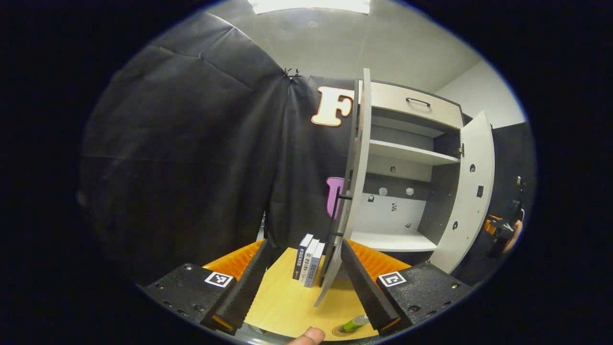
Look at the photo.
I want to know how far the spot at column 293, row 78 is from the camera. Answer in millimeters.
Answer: 949 mm
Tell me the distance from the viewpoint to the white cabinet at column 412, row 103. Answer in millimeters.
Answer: 464 mm
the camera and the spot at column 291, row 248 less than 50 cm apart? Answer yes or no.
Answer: no
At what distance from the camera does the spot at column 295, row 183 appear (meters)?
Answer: 0.941 m
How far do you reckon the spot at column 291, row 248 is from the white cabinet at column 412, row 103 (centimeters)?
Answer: 118.2 cm
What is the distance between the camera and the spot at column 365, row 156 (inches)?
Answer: 10.8 in
